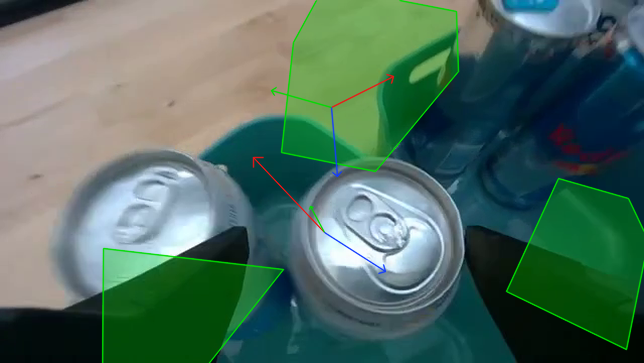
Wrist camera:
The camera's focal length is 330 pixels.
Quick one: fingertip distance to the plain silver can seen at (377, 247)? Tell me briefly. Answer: approx 8mm
